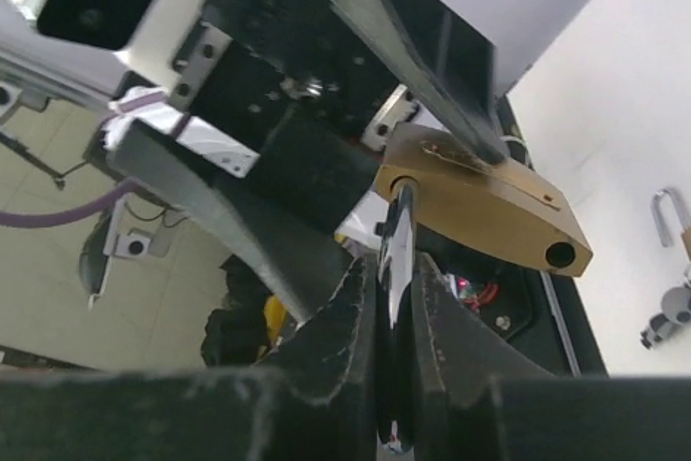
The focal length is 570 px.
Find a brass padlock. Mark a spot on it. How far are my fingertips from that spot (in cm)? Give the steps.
Where the fingertips would meet: at (395, 261), depth ≈ 14.9 cm
Brass padlock: at (498, 209), depth ≈ 16.1 cm
Ahead = object depth - fingertip depth = 16.1 - 14.9 = 1.2 cm
Right of the fingertips ≈ 2.9 cm
Down from the fingertips ≈ -1.3 cm
Distance = √(ahead² + right² + down²) = √(1.2² + 2.9² + (-1.3)²) = 3.4 cm
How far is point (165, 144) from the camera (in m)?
0.225
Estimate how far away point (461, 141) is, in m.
0.169
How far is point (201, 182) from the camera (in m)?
0.219
